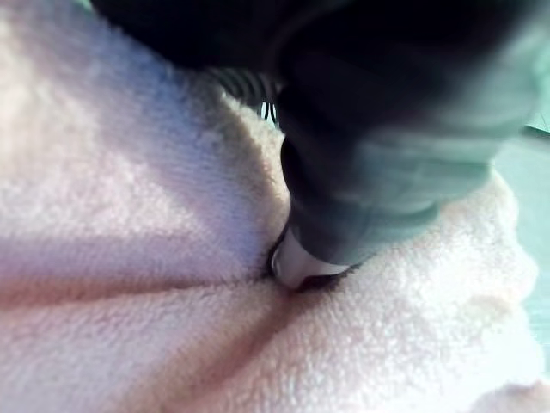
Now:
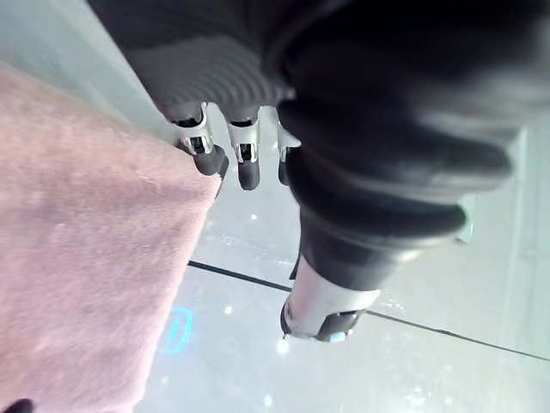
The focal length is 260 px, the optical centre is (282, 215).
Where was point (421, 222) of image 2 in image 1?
on the gripper
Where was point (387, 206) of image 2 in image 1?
on the gripper
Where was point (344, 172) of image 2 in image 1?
on the gripper
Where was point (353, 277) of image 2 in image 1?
on the gripper
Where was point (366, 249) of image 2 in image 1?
on the gripper
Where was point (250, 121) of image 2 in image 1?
moved
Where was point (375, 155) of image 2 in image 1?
on the gripper
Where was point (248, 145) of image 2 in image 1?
moved
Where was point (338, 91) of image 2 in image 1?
on the gripper
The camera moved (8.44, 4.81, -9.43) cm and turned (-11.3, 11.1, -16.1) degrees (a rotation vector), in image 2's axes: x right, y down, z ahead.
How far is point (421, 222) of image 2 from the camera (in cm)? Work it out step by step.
In image 1: it moves with the camera, so can't triangulate
Depth ≈ 7.0 cm
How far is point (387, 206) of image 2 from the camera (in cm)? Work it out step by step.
In image 1: it moves with the camera, so can't triangulate
Depth ≈ 7.0 cm
